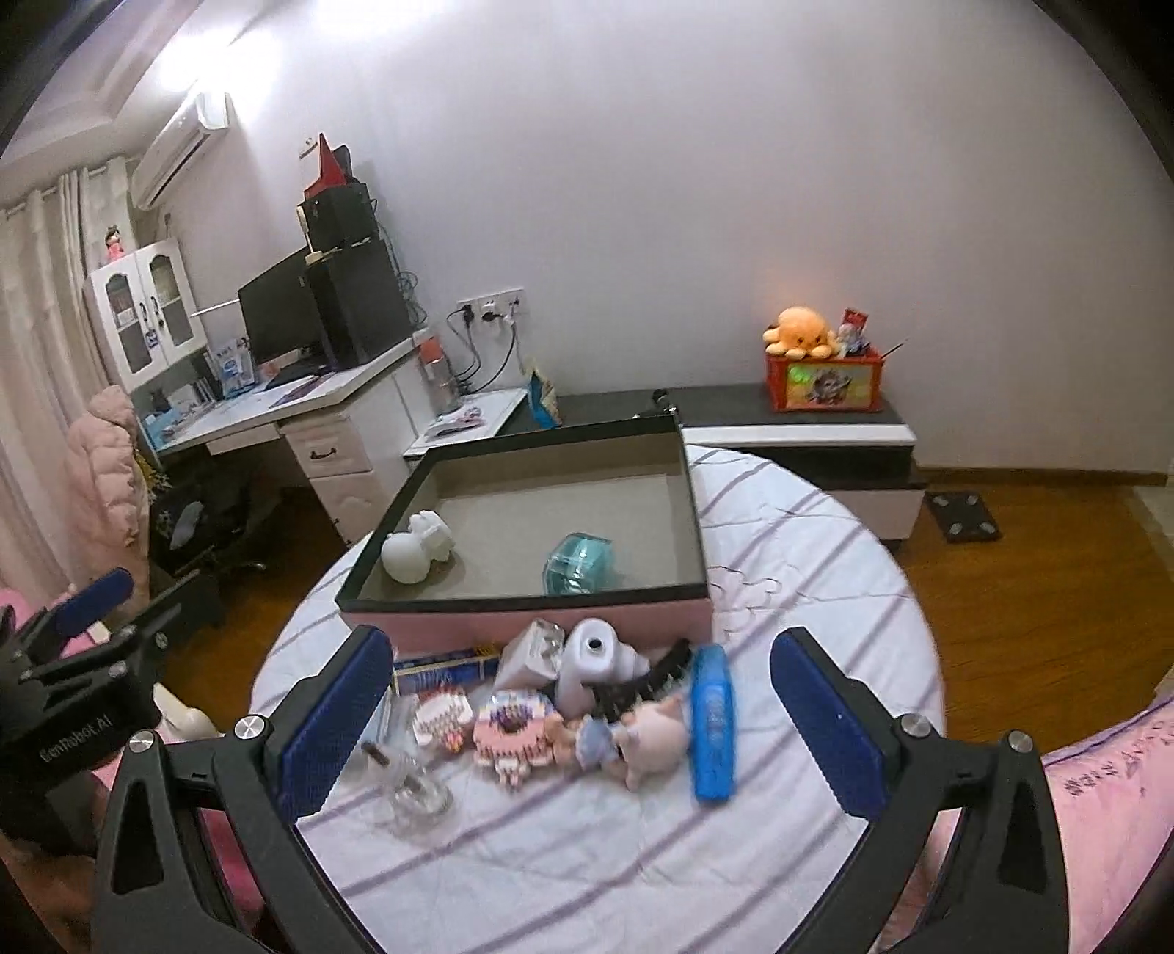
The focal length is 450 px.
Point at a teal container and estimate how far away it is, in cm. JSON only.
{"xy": [580, 566], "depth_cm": 31.1}
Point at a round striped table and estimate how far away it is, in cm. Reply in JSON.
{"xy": [808, 558], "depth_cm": 32.5}
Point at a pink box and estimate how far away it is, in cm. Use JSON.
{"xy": [661, 621], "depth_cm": 27.9}
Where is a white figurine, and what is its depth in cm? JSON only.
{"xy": [419, 551], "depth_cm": 37.8}
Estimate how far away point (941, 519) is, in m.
1.16
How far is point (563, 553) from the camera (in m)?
0.32
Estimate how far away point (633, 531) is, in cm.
39.6
